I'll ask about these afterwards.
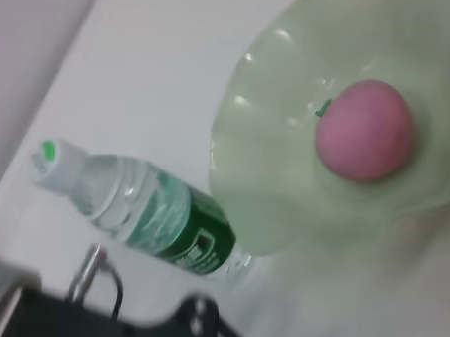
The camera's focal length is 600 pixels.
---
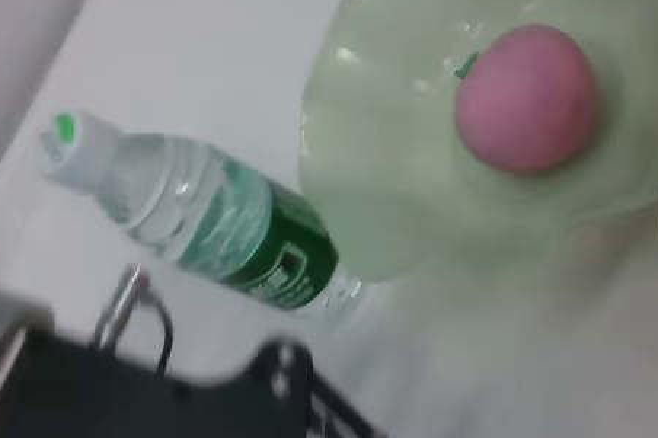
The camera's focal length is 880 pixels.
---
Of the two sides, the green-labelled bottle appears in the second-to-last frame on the left.
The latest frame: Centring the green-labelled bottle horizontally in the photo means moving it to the right.
